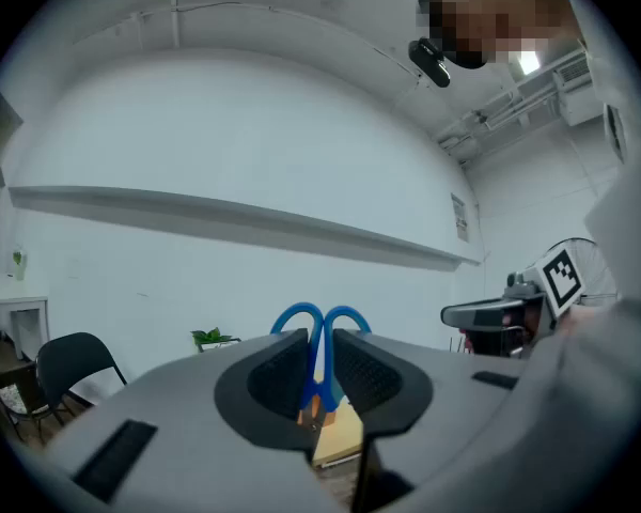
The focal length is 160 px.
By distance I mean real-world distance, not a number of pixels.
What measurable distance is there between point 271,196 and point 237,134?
1.540 feet

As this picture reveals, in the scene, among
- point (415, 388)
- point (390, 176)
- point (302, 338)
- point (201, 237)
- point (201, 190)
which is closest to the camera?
point (415, 388)

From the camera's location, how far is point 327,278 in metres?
1.029

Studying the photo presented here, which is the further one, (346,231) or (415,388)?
(346,231)

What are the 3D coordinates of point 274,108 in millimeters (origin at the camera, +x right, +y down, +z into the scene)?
(-328, -1037, 860)

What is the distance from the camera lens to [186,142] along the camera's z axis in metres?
0.621

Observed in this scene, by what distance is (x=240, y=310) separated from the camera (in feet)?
2.654

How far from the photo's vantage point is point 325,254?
104.5 cm

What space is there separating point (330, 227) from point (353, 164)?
516 mm

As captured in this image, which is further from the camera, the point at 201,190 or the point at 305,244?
the point at 305,244

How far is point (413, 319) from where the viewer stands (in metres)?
1.299

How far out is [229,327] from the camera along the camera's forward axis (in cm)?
77.1

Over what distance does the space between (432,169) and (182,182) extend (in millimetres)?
2392

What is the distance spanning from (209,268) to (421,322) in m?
1.747

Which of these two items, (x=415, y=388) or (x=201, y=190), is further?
(x=201, y=190)

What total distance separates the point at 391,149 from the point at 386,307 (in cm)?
144.6

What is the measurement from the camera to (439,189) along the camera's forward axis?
1569 mm

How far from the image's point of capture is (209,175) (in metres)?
0.667

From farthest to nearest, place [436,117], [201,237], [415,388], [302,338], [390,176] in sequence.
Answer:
[436,117] > [390,176] > [201,237] > [302,338] > [415,388]

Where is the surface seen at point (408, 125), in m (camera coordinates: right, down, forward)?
(1.175, -1.732, 1.613)

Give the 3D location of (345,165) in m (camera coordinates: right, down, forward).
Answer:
(0.175, -0.636, 1.021)

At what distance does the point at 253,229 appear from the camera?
892 mm

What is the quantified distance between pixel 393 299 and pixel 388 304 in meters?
0.068
